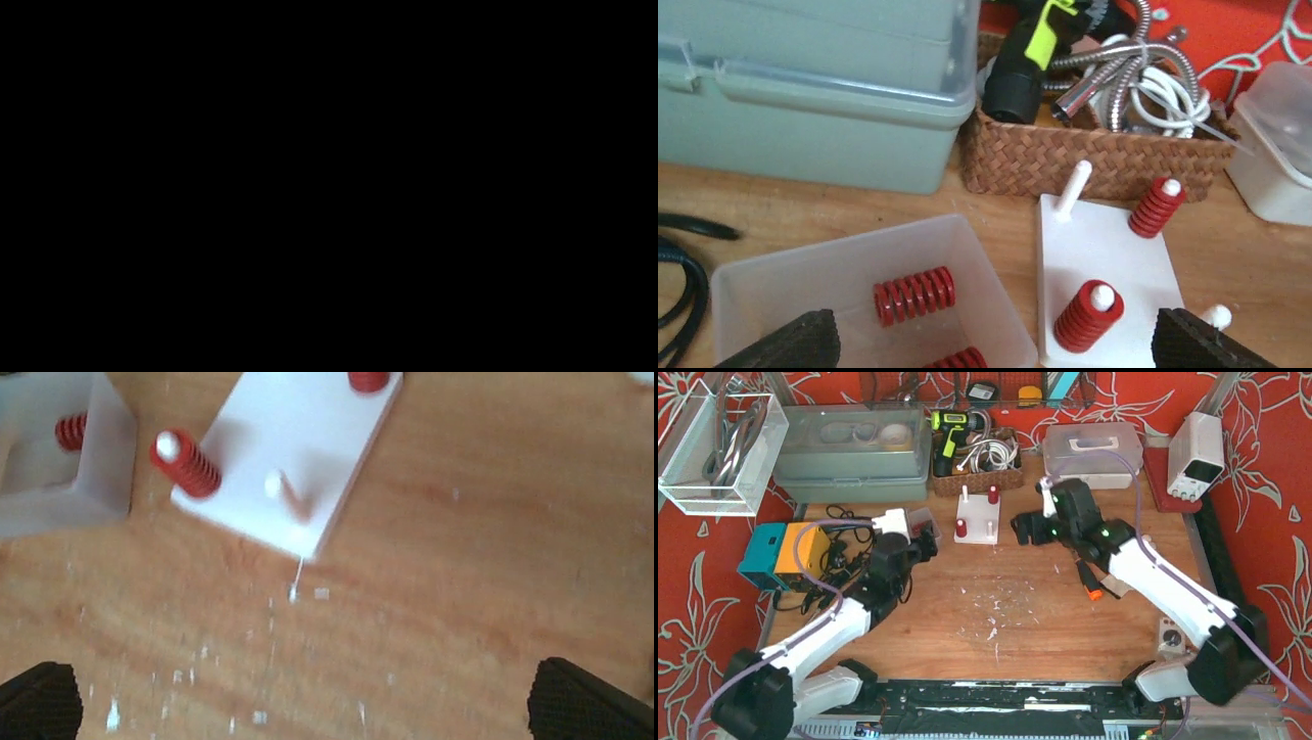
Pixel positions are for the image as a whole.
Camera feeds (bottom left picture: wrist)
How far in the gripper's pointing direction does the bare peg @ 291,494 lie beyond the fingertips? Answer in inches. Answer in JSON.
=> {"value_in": 7.8}
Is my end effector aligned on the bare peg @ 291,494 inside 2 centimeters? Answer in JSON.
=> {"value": false}
